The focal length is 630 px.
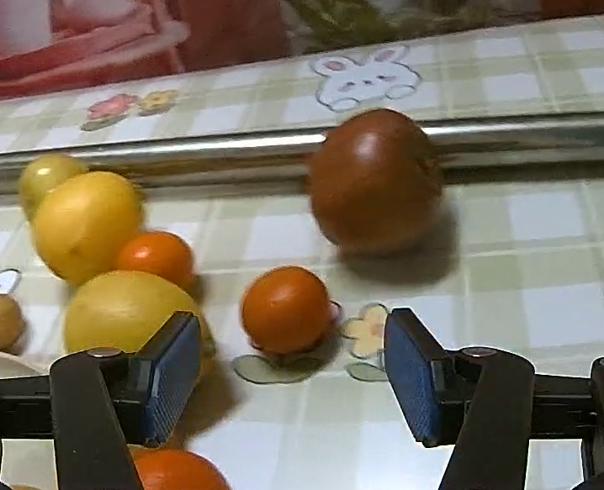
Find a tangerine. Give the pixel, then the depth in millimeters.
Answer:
(286, 310), 247 millimeters

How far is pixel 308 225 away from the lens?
0.320m

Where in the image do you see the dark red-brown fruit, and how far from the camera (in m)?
(377, 191), 0.257 m

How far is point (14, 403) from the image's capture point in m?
0.089

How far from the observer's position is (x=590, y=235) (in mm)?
270

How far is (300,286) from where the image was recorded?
25.0 centimetres

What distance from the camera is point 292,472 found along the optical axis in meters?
0.222

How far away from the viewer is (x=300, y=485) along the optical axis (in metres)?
0.217

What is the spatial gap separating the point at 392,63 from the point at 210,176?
16.7cm

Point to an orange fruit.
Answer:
[175, 481]

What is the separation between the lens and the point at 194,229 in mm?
336

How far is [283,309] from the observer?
0.811 ft

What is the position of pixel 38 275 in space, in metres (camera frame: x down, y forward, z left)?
(0.020, 0.335, 0.149)

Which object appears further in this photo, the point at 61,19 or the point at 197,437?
the point at 61,19

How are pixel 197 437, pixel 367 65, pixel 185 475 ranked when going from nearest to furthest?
pixel 185 475 → pixel 197 437 → pixel 367 65

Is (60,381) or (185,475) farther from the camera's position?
(185,475)

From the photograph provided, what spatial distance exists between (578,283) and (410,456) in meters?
0.105

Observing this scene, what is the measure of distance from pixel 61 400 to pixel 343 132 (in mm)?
209

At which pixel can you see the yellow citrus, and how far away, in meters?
(129, 317), 0.229 meters

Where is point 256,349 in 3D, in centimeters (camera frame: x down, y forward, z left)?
(4.5, 26.8, 2.0)

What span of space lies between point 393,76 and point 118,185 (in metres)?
0.209
